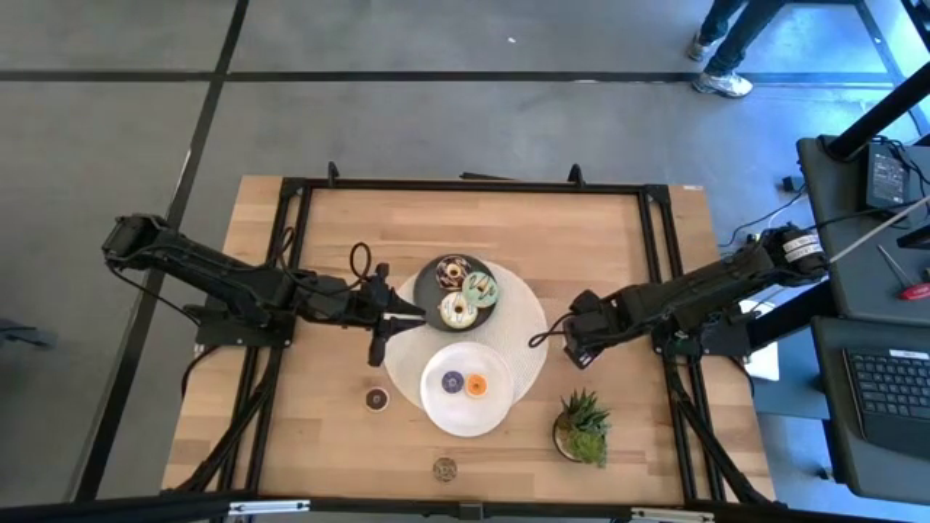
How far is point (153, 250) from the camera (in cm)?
69.4
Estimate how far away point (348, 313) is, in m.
0.777
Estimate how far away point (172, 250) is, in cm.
70.3
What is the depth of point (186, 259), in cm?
71.0
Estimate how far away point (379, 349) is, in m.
0.762
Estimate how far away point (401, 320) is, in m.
0.819
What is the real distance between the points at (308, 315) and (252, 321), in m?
0.215
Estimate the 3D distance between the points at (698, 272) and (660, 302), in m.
0.073
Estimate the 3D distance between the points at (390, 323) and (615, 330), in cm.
38.4
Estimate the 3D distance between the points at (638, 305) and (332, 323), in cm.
51.0
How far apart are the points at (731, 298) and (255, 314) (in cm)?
88.7
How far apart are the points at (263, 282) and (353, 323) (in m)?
0.160
